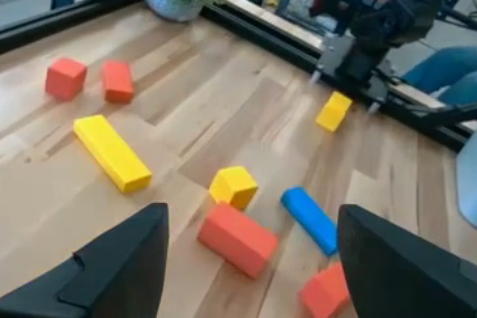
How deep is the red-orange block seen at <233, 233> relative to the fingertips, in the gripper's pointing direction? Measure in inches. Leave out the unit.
8.2
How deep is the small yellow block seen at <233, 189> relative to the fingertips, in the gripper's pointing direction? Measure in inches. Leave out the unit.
10.2
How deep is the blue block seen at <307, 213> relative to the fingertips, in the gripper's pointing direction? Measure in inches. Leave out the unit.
11.1
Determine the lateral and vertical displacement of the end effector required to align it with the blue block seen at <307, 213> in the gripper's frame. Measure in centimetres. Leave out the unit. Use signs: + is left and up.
-7.4, -14.8
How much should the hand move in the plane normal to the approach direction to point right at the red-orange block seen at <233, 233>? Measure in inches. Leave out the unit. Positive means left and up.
0.1, -5.0
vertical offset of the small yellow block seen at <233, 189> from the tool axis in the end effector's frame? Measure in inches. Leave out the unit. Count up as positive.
-4.3
